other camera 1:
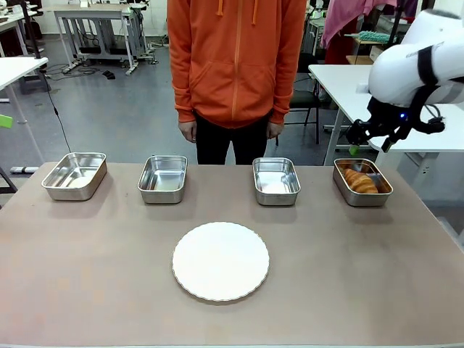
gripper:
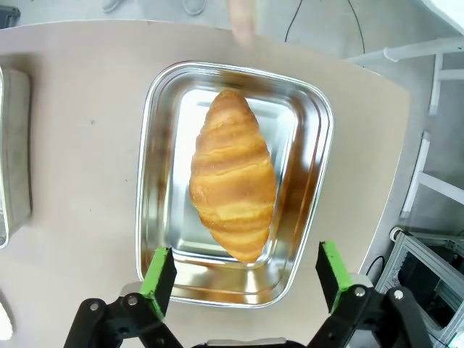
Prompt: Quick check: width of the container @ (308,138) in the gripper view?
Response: About 12.7 centimetres.

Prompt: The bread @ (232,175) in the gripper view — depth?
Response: About 18.0 centimetres.

